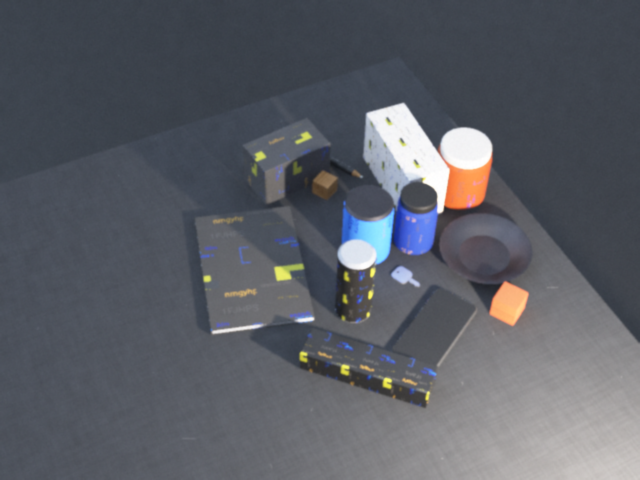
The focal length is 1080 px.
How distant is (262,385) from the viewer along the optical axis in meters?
1.518

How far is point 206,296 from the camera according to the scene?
160.7cm

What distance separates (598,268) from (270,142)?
1102 millimetres

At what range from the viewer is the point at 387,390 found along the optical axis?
1499 millimetres

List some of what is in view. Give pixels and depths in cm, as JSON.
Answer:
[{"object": "key", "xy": [404, 276], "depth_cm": 164.7}, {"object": "plate", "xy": [486, 248], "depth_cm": 168.5}]

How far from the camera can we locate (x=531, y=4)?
3.165m

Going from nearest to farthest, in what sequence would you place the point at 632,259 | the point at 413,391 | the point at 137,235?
1. the point at 413,391
2. the point at 137,235
3. the point at 632,259

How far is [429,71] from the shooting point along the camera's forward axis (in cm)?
296.3

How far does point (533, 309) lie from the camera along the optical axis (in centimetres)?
161.5

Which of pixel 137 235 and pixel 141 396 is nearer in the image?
pixel 141 396

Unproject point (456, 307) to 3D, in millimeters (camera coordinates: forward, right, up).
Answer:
(1604, 202, -100)

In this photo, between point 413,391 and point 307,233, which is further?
point 307,233

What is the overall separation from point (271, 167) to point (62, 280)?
361mm

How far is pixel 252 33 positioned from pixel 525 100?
784mm

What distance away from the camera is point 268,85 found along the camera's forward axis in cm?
291.2

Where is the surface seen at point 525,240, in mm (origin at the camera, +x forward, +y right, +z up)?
(1677, 318, -1)

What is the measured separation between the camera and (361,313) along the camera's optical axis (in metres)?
1.573

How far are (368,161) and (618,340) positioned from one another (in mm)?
498
